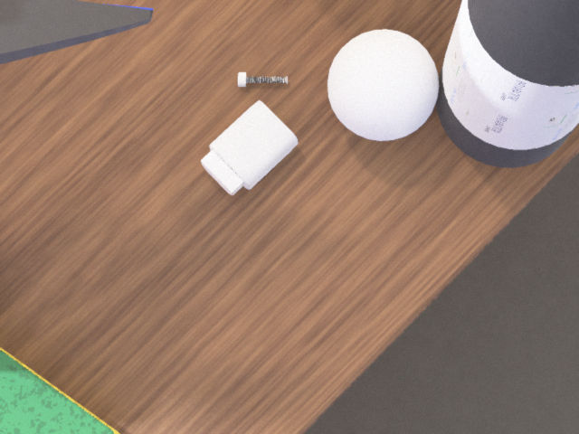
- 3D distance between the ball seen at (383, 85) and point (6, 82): 206 millimeters
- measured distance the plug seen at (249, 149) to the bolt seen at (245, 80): 43 millimeters
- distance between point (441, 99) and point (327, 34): 77 millimeters
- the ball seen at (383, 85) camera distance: 698 millimeters
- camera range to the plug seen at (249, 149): 731 millimeters
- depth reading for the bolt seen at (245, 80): 751 millimeters
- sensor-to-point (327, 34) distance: 761 millimeters
